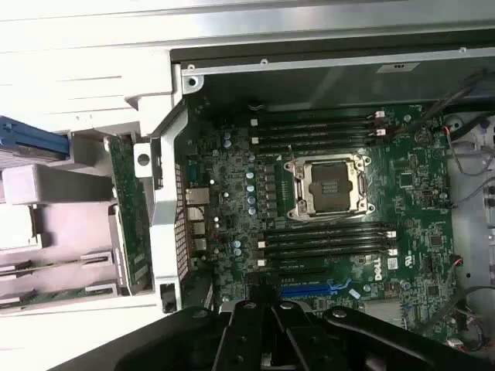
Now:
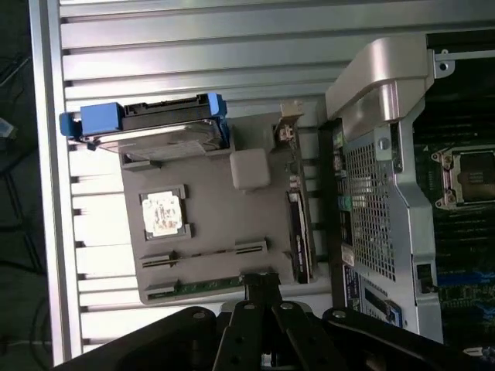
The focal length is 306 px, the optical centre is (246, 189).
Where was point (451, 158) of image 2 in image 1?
[302, 167]
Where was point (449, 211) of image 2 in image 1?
[301, 222]
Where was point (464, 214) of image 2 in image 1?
[317, 225]
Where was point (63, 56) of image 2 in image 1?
out of view
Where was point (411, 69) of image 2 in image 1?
[155, 86]
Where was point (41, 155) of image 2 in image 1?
out of view
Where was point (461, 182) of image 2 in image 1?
[312, 192]
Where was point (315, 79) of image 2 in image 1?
hidden
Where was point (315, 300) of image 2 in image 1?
hidden
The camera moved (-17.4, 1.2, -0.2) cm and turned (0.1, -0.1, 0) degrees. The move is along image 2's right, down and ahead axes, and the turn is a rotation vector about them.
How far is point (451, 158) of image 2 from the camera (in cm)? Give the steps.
Same point in image 1: (302, 167)
Lens distortion: small
Corrected for the turn = (302, 167) rotated by (-0.1, 0.1, 0) degrees = (303, 168)
Shift in x = 303 - 451 = -148 px
Pixels from centre = 303 - 246 = 57 px
Depth = (focal length * move right - pixels from centre * move ahead) / shift = (306 * (-17.4) - 57 * (-0.2)) / (-148) = (-5324.4 - (-11.4)) / (-148) = -5313 / (-148) = 35.9 cm
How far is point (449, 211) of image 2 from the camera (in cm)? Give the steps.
Same point in image 1: (301, 222)
Lens distortion: small
Corrected for the turn = (301, 222) rotated by (-0.1, 0.1, 0) degrees = (302, 223)
Shift in x = 302 - 449 = -147 px
Pixels from centre = 302 - 246 = 56 px
Depth = (focal length * move right - pixels from centre * move ahead) / shift = (306 * (-17.4) - 56 * (-0.2)) / (-147) = (-5324.4 - (-11.2)) / (-147) = -5313.2 / (-147) = 36.1 cm
